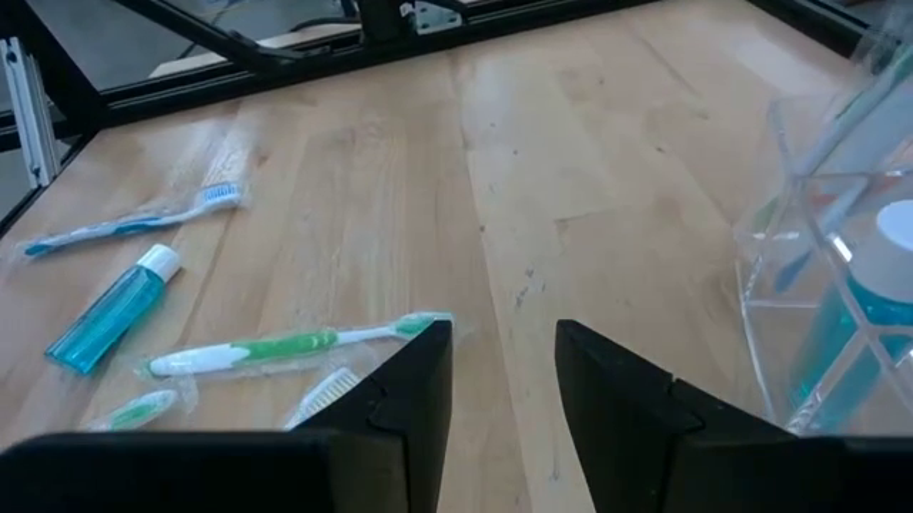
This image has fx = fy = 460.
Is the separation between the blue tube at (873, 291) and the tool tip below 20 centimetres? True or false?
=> true
